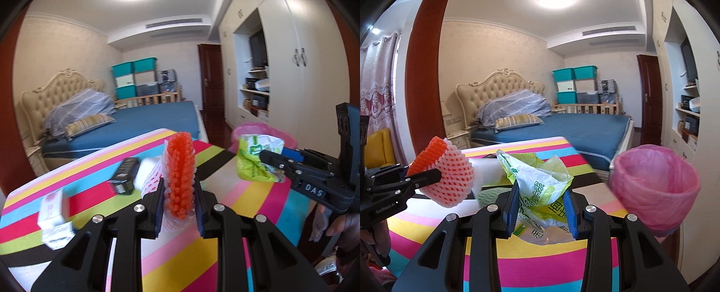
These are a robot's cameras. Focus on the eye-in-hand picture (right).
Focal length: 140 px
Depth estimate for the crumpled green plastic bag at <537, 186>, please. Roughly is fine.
Roughly 10 cm.
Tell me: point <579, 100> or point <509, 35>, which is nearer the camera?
Point <509, 35> is closer to the camera.
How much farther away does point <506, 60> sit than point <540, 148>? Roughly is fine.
By about 187 cm.
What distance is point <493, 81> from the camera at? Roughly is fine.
I'd estimate 216 cm.
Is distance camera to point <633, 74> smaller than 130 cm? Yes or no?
no
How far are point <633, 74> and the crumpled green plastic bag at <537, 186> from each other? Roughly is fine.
It's about 419 cm.
